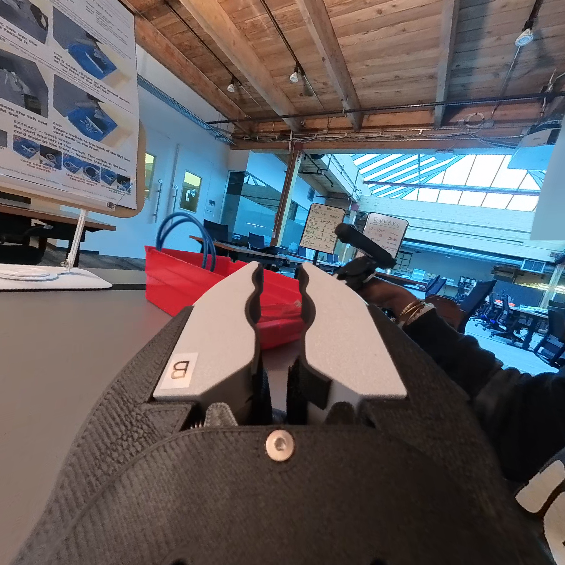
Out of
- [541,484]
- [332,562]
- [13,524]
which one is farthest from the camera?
[541,484]

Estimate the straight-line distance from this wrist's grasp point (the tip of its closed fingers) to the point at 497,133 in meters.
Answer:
4.79

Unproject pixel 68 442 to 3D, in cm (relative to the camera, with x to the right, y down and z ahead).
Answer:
(-14.2, 10.6, 15.7)

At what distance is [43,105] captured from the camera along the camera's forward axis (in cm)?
38.7

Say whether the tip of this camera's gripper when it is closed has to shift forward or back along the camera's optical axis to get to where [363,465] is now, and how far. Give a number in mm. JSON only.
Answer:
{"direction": "back", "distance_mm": 97}

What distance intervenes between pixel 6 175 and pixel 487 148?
4.77 meters

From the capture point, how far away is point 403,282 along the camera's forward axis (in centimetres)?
271.2

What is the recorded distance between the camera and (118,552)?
0.04 metres

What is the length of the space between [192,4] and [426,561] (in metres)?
4.10

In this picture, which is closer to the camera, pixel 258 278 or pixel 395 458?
pixel 395 458

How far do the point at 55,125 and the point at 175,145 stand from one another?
522.4 cm

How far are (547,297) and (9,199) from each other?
807.0cm

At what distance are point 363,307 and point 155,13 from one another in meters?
4.98

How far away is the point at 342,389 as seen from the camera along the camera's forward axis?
0.212ft

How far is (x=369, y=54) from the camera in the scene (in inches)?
117.67

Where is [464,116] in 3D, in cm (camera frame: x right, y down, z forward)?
(265.5, -242.3, 345.8)

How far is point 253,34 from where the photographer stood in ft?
10.17

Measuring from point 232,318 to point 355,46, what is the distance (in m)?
4.18

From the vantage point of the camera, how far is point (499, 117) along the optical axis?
10.720ft

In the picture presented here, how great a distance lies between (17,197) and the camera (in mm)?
1694

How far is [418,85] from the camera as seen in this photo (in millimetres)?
3273

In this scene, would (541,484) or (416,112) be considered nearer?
(541,484)

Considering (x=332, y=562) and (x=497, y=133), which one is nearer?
(x=332, y=562)

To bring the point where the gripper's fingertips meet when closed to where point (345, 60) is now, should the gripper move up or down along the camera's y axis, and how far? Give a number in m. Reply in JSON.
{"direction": "up", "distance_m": 2.950}

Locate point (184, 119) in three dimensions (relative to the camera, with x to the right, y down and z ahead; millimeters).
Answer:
(-1933, -3203, 4670)

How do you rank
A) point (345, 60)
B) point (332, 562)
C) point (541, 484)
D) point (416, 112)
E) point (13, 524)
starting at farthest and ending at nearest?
point (416, 112) > point (345, 60) > point (541, 484) > point (13, 524) > point (332, 562)

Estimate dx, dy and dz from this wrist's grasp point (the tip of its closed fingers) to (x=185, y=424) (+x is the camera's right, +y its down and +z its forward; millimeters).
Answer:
(-23, 44, -86)
